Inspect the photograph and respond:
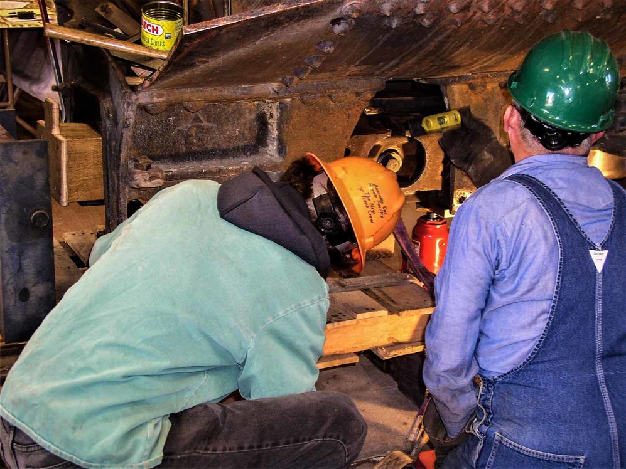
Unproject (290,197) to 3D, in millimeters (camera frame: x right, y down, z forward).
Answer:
(-66, -107, 1937)

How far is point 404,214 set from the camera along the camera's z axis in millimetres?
4316

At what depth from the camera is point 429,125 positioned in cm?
316

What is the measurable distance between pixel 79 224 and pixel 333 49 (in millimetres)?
2835

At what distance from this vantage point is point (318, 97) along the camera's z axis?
2924 mm

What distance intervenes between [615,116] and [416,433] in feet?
6.50

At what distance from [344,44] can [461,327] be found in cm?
124

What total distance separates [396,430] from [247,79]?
1.71 meters

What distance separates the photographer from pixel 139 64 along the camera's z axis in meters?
2.75

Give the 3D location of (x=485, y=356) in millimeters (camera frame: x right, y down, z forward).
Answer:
(483, 343, 1874)

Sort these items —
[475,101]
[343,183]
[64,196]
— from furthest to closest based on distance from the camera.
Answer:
[475,101], [64,196], [343,183]

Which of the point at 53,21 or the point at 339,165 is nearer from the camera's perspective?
the point at 339,165

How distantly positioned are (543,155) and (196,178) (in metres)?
1.53

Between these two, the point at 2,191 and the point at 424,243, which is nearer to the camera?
the point at 2,191

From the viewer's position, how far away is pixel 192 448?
1.81 meters

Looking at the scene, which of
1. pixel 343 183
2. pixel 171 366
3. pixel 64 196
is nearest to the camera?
pixel 171 366

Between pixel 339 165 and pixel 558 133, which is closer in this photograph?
pixel 558 133

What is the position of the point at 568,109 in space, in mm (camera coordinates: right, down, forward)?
(689, -338, 1799)

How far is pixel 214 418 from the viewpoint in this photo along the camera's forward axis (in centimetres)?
188

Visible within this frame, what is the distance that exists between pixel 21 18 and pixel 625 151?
323cm

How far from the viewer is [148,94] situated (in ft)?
8.41

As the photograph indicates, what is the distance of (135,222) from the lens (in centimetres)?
183

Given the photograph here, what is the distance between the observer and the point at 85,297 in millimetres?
1678
